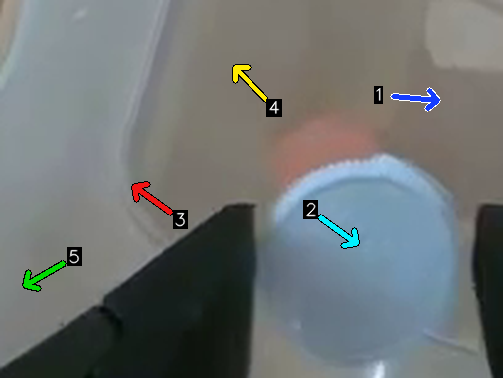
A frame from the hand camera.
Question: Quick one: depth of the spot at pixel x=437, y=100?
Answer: Roughly 16.4 cm

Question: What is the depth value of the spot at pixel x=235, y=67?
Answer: Roughly 16.8 cm

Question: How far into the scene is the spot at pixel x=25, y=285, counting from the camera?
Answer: Roughly 18.4 cm

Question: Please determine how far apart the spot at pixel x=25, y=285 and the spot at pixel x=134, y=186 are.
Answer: Roughly 3.4 cm

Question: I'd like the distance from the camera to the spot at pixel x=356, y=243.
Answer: Roughly 10.5 cm

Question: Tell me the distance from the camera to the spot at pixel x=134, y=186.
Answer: Roughly 17.6 cm

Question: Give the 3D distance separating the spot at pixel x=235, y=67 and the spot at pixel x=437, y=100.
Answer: Roughly 4.3 cm

